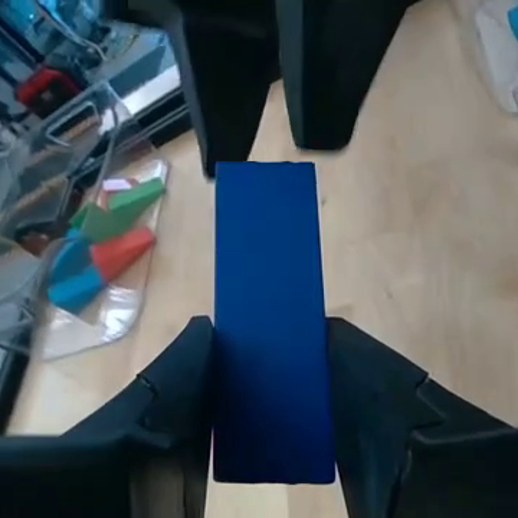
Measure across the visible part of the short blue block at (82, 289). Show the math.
Real size ~ 5.4 cm
Edge pixels: (53, 304), (102, 280)
Size in pixels = sqrt((102 - 53)**2 + (304 - 280)**2) = 55 px
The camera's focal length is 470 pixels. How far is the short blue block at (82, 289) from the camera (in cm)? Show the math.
Distance = focal length * real size / size in pixels = 470 * 5.4 / 55 = 46.1 cm
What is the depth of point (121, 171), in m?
0.51
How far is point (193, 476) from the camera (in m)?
0.07
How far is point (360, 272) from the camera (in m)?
0.30
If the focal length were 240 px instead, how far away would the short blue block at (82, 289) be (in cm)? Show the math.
Distance = focal length * real size / size in pixels = 240 * 5.4 / 55 = 23.6 cm
